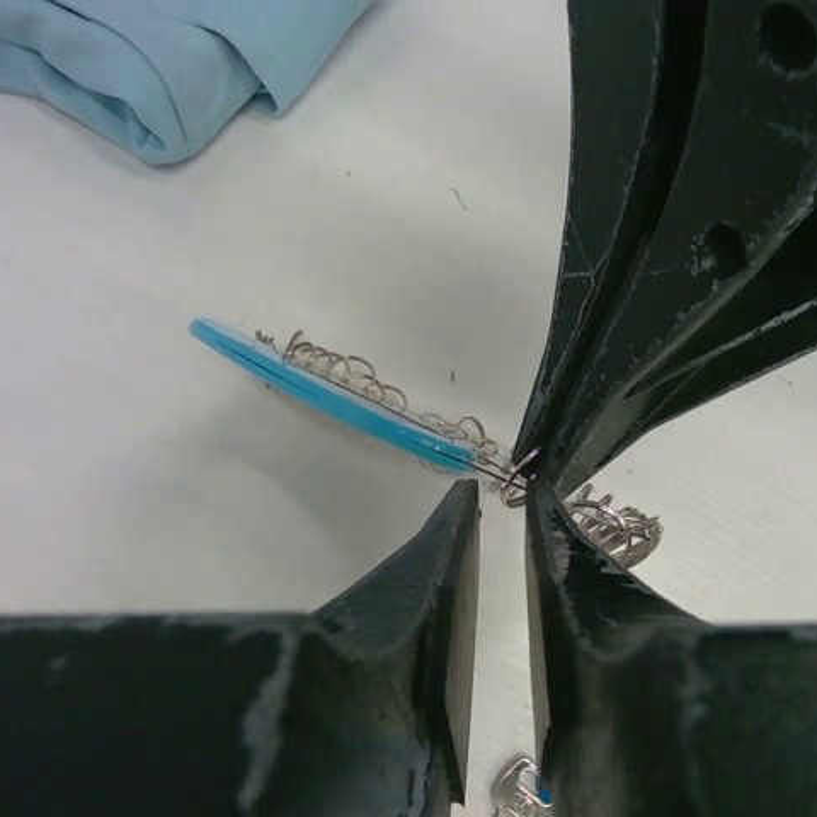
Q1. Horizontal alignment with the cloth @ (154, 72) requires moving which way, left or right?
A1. left

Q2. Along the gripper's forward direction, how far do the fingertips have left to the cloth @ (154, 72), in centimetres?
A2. 22.0

